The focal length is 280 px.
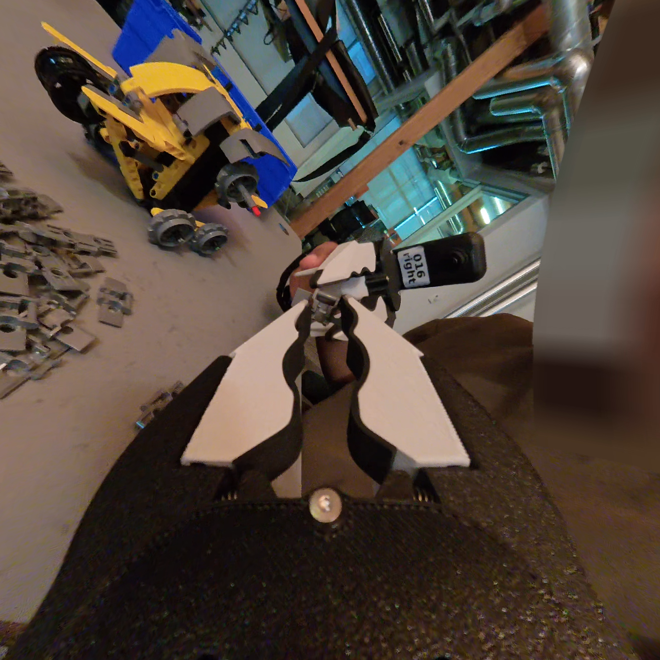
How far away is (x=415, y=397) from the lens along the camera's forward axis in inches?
3.13

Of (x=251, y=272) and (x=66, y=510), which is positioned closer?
(x=66, y=510)

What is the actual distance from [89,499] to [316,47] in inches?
71.54

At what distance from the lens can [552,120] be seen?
85.09 inches

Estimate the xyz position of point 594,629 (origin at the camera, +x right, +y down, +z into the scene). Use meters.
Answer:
(0.039, 0.045, 0.041)

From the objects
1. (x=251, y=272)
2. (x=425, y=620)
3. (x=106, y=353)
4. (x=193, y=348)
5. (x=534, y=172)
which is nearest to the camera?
(x=425, y=620)

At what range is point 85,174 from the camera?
22.1 centimetres

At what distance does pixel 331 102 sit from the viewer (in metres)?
1.821

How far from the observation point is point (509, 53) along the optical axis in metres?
2.276

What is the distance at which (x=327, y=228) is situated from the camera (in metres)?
3.874

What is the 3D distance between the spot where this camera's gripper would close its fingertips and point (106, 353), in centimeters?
12.9

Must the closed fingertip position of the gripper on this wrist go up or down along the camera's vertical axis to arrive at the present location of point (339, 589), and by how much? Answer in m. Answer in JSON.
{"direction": "down", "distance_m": 0.054}

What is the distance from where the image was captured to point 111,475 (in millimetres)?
61

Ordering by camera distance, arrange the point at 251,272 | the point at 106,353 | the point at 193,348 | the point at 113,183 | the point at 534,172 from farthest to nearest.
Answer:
the point at 534,172 > the point at 251,272 > the point at 113,183 > the point at 193,348 > the point at 106,353

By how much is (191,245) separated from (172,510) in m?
0.273

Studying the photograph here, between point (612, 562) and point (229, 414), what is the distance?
0.840ft

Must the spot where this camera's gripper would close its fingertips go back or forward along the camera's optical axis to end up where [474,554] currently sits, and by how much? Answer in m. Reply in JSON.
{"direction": "back", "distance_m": 0.107}

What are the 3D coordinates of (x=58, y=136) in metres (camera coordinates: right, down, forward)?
(-0.217, -0.154, 0.221)

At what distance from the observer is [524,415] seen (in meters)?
0.253

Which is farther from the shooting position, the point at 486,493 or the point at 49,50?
the point at 49,50

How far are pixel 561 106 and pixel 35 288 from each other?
3.172m

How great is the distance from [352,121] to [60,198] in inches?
71.68

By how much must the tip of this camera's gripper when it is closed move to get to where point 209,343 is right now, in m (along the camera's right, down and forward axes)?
(-0.099, 0.025, 0.075)

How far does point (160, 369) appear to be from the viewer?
177 mm

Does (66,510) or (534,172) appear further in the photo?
(534,172)

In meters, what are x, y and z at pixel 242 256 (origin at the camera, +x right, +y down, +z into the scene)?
(-0.120, -0.100, 0.377)

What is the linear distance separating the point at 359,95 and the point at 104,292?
176.6 cm
